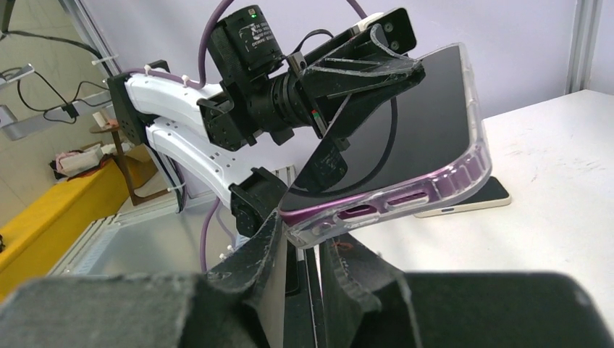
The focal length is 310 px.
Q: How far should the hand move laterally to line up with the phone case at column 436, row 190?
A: right 0.036 metres
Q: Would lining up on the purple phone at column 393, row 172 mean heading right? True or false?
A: true
